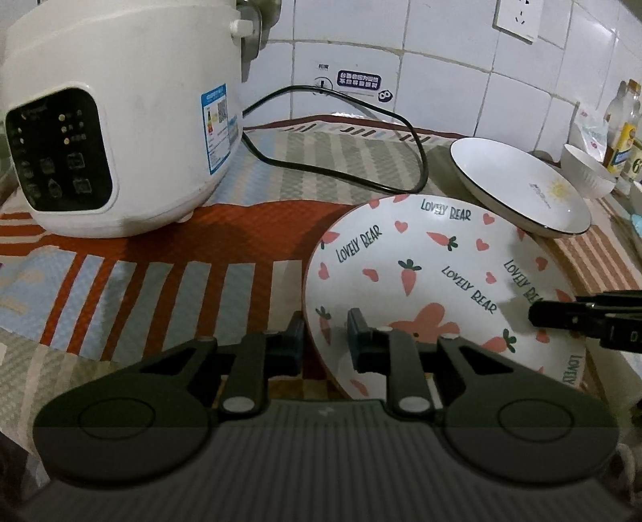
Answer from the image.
Looking through the camera, the spot at pixel (383, 443) is about 4.8 centimetres away.
The distance between the camera and the spot at pixel (298, 154) comes out to 33.8 centimetres.
Comparing the spot at pixel (152, 418) and the spot at pixel (125, 91), the smaller distance from the camera belongs to the spot at pixel (152, 418).
Relative to the camera, the spot at pixel (305, 227) sits at a depth of 25.0 centimetres.
The distance between the camera and the spot at pixel (181, 148) comes out to 18.5 centimetres.
